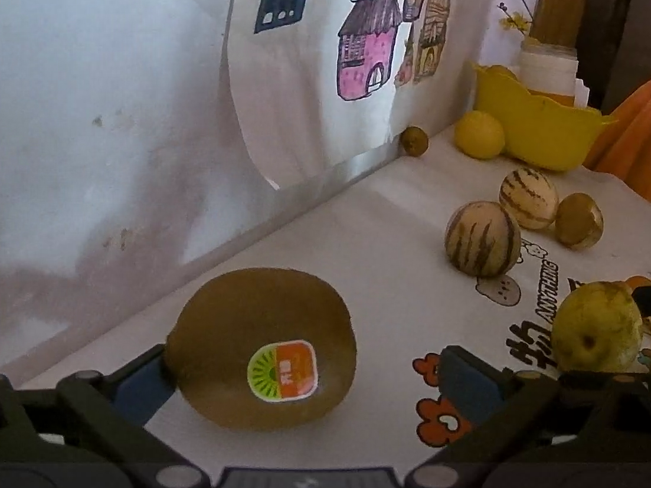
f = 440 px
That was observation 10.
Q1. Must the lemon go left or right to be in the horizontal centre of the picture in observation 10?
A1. left

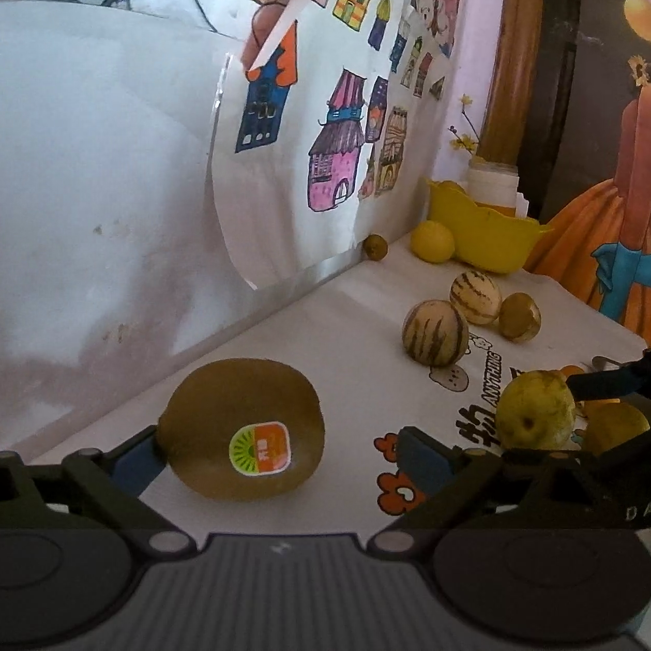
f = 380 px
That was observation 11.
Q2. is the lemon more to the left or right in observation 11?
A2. right

